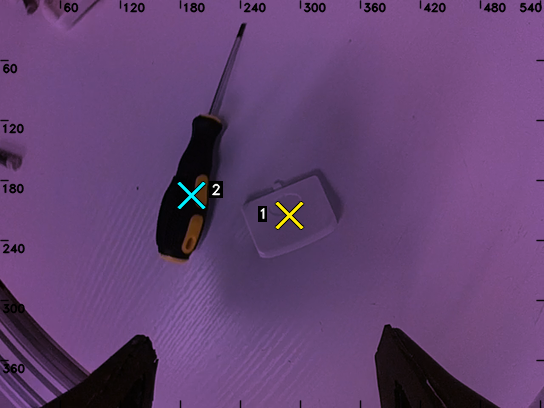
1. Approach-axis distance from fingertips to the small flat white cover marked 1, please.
About 0.087 meters
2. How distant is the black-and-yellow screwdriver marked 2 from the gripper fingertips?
About 0.089 meters
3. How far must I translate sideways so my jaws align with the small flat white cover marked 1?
Right: 0.015 meters
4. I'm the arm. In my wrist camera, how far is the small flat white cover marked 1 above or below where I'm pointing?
Up: 0.008 meters
